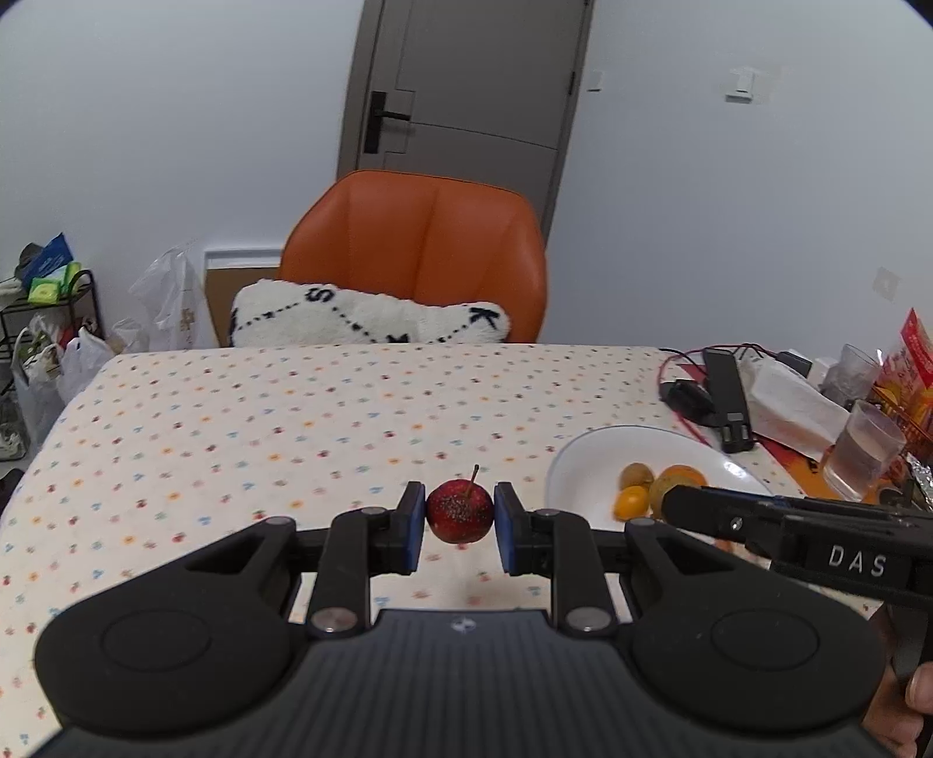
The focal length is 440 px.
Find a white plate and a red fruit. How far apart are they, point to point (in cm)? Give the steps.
White plate: at (584, 472), depth ≈ 29.7 cm
Red fruit: at (458, 511), depth ≈ 14.2 cm
Difference in the image plane ≈ 8.9 cm
Depth difference = 29.7 - 14.2 = 15.5 cm
Straight-line distance = √(difference in the image plane² + depth difference²) = √(8.9² + 15.5²) = 17.9 cm
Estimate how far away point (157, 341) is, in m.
1.227
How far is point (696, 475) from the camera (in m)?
0.281
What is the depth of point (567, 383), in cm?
46.0
